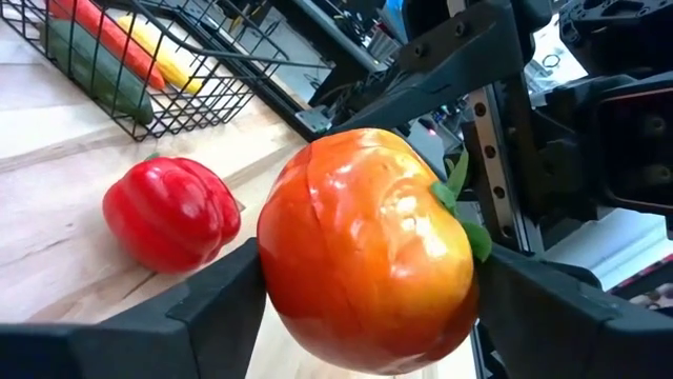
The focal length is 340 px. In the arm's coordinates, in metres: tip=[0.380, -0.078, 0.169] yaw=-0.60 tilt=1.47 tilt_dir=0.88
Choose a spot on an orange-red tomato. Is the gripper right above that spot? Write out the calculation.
Orange-red tomato: at (365, 252)
Spot straight below the gripper: (371, 252)
Error right in the picture ≈ -0.016 m
Error up in the picture ≈ -0.024 m
Picture right, in the arm's axes = (cos(yaw), sin(yaw)) = (cos(-0.60), sin(-0.60)) = (0.825, -0.565)
Picture up, in the arm's axes = (-sin(yaw), cos(yaw)) = (0.565, 0.825)
Move = error right * picture right + error up * picture up = -0.016 * (0.825, -0.565) + (-0.024) * (0.565, 0.825) = (-0.027, -0.011) m
Target = tip + move = (0.380, -0.078) + (-0.027, -0.011) = (0.353, -0.089) m
Length of the move = sqrt((-0.027)^2 + (-0.011)^2) = 0.029 m
Lined up (within 0.02 m)? 0.029 >= 0.02, so no
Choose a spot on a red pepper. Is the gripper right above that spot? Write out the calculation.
Red pepper: at (171, 215)
Spot straight below the gripper: (371, 252)
Error right in the picture ≈ -0.058 m
Error up in the picture ≈ 0.104 m
Picture right, in the arm's axes = (cos(yaw), sin(yaw)) = (cos(-0.60), sin(-0.60)) = (0.825, -0.565)
Picture up, in the arm's axes = (-sin(yaw), cos(yaw)) = (0.565, 0.825)
Move = error right * picture right + error up * picture up = -0.058 * (0.825, -0.565) + 0.104 * (0.565, 0.825) = (0.011, 0.119) m
Target = tip + move = (0.380, -0.078) + (0.011, 0.119) = (0.391, 0.041) m
Length of the move = sqrt(0.011^2 + 0.119^2) = 0.120 m
Lined up (within 0.02 m)? 0.120 >= 0.02, so no
